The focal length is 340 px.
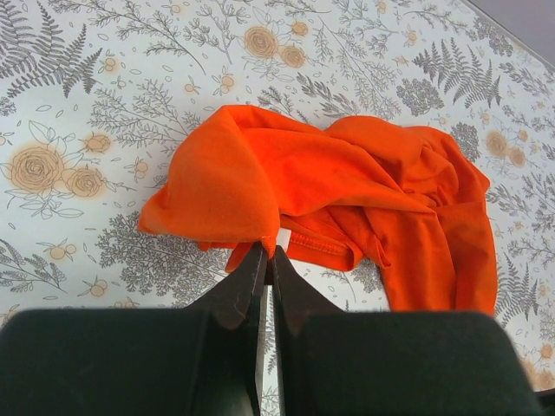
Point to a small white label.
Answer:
(284, 240)

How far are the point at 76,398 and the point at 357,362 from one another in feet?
0.079

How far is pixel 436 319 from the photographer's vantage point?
3.2 cm

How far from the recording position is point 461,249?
0.384 metres

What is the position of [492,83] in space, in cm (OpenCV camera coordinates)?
(32.4, -18.7, 49.2)

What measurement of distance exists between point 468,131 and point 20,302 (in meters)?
0.550

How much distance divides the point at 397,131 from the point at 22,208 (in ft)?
1.207

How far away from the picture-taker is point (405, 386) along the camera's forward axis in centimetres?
2.8

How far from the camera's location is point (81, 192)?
30.9 centimetres

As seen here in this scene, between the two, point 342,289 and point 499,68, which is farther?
point 499,68

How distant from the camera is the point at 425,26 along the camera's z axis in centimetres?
46.7

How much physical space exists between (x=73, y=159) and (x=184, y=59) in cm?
15.1

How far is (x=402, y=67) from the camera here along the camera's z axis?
44.4cm

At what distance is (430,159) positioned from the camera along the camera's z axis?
0.388 m

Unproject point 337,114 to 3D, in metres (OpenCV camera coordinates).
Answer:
(0.080, -0.114, 0.403)

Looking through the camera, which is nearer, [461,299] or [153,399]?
[153,399]

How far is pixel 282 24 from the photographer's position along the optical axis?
39.7 cm

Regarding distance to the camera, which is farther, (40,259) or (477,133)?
(477,133)
